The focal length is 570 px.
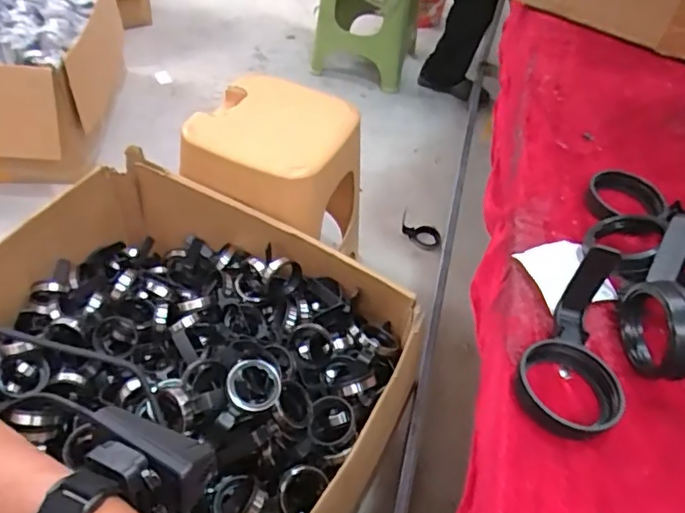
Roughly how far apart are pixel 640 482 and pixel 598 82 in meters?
0.542

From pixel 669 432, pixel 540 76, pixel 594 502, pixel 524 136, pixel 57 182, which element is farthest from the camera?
pixel 57 182

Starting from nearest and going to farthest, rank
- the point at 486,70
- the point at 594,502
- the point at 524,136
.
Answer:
the point at 594,502, the point at 524,136, the point at 486,70

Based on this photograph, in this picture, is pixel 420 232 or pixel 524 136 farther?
pixel 420 232

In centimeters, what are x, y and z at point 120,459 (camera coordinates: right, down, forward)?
(-11.5, 10.5, 29.3)

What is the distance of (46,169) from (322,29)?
3.434ft

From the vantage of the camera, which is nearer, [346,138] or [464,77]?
[346,138]

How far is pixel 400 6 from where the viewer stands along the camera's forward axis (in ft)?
6.111

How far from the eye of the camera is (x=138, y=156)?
1060 millimetres

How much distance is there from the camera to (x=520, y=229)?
541 millimetres

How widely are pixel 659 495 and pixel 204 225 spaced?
2.909ft

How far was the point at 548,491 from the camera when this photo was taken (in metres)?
0.374

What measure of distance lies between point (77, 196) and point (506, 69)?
2.611 ft

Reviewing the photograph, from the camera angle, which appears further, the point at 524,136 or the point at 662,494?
the point at 524,136

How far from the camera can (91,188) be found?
1062mm

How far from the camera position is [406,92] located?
1.983 metres

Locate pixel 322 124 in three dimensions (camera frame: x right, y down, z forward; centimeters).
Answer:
(-3.7, -24.2, 103.5)

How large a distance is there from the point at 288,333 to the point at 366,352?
13.1 centimetres

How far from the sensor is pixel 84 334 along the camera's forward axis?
36.05 inches

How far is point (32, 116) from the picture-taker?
1.319 meters

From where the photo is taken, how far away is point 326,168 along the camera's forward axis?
1.016 metres

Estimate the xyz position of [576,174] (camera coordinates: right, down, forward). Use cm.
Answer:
(24.9, -8.7, 61.3)

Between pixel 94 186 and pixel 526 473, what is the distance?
3.101ft
